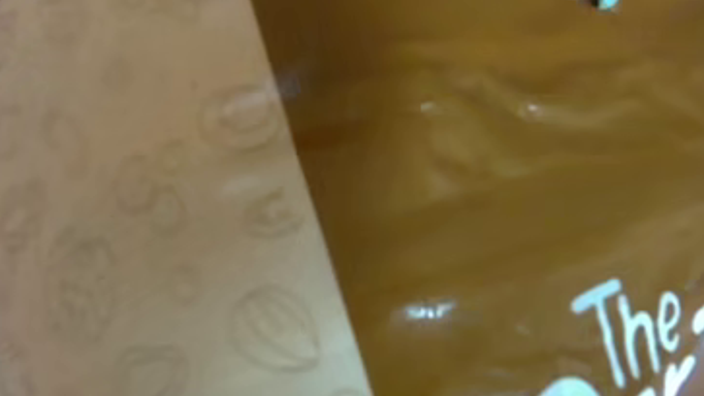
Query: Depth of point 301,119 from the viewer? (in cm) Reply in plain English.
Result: Its depth is about 6.6 cm.
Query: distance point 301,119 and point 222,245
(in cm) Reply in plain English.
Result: Somewhere around 1.5 cm.
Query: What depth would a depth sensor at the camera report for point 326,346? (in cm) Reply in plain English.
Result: 5.9 cm from the camera.
